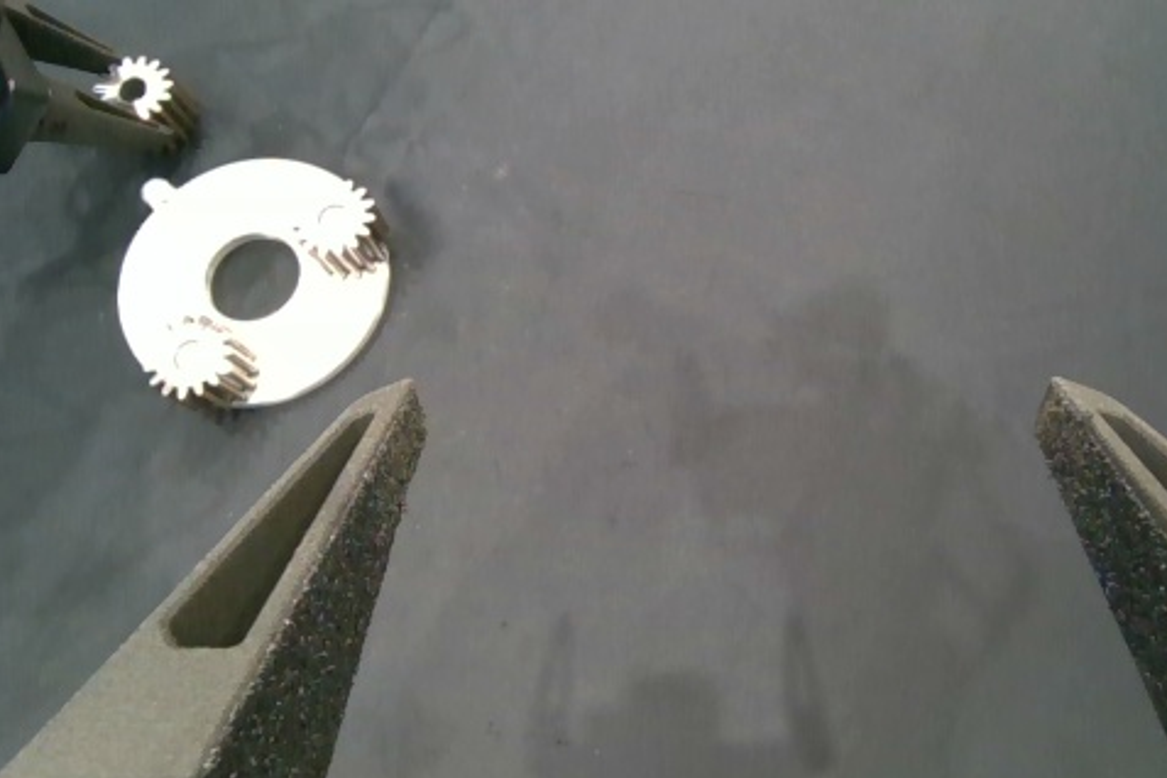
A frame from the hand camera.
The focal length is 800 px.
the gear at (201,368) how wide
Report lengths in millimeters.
39
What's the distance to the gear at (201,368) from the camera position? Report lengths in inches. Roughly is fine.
16
